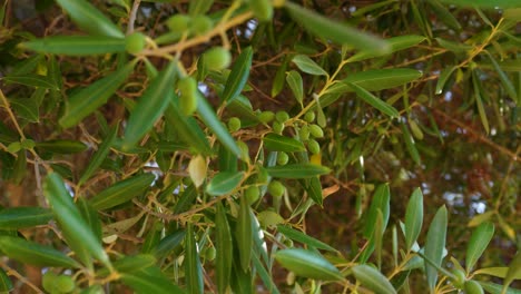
- In the real world, how long is the unripe olive near (x=187, y=95) (centimeters)?
- 1.9 cm
- How broad is the narrow green leaf near (x=76, y=45) (centimeters)?
- 1.0 cm
- how wide would u say the sunlit leaf near (x=307, y=264) is
Give it in centimeters.
- 1.5 cm
- Give the true size of the sunlit leaf near (x=307, y=264) along its longest axis. Give it in centimeters.
- 4.1 cm
- Give the depth of the unripe olive near (x=187, y=95) relative to the camera. Give it in centimeters.
- 57.4 cm
- Actual length of the narrow green leaf near (x=76, y=45), please. Give it in centimeters.
- 5.3 cm
